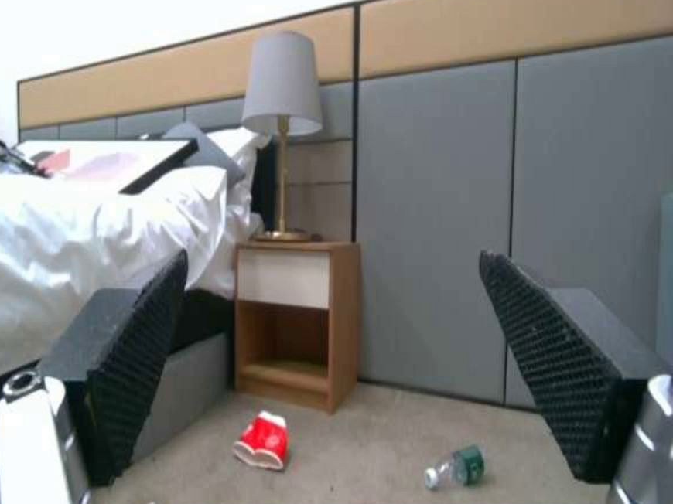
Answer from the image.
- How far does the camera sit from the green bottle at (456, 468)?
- About 33.5 inches
